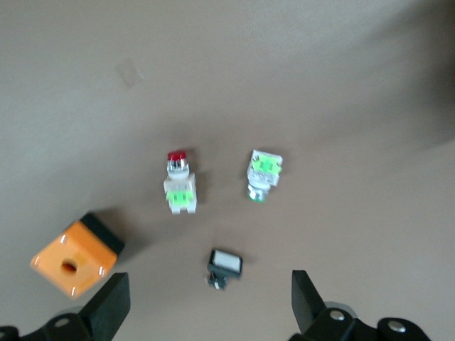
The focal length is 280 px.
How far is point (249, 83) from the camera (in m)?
0.34
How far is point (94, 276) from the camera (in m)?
0.36
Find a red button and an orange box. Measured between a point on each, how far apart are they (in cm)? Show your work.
Red button: pixel (178, 186), depth ≈ 35.7 cm
Orange box: pixel (75, 254), depth ≈ 35.4 cm
Difference in the image plane ≈ 16.1 cm
Depth difference = 35.7 - 35.4 = 0.3 cm
Distance = √(difference in the image plane² + depth difference²) = √(16.1² + 0.3²) = 16.1 cm
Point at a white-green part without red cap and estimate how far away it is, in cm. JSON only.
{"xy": [264, 172], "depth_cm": 34.6}
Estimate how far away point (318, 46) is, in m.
0.32
